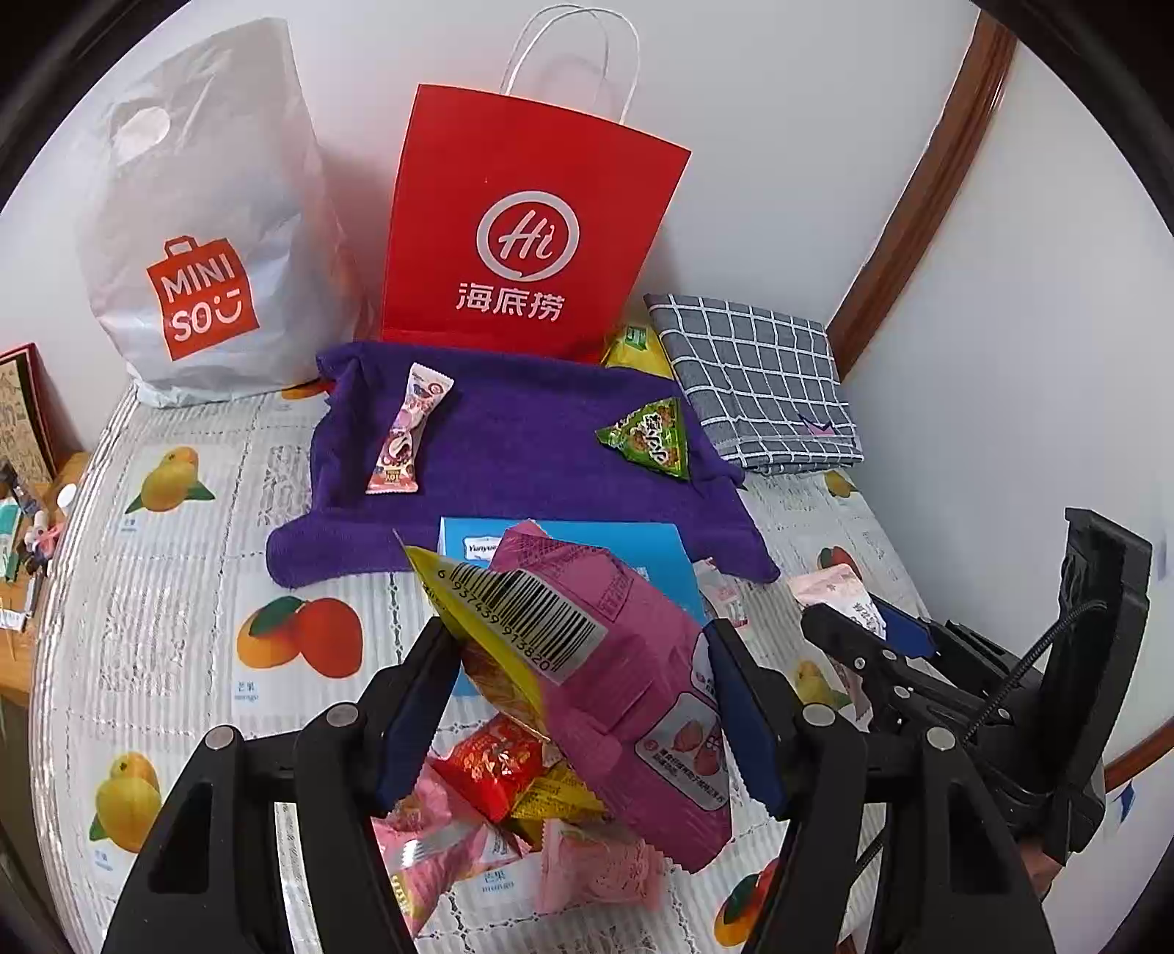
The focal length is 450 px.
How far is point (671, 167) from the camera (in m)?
0.289
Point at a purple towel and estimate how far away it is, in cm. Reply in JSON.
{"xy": [529, 440], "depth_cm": 38.8}
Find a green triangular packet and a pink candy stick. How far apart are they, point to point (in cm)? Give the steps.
Green triangular packet: pixel (650, 437), depth ≈ 38.9 cm
Pink candy stick: pixel (408, 429), depth ≈ 31.8 cm
Difference in the image plane ≈ 19.0 cm
Depth difference = 38.9 − 31.8 = 7.1 cm
Straight-line distance = √(difference in the image plane² + depth difference²) = √(19.0² + 7.1²) = 20.3 cm
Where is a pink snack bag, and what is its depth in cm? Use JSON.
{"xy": [624, 661], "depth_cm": 9.8}
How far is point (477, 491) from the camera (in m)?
0.334
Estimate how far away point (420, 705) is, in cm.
8.4
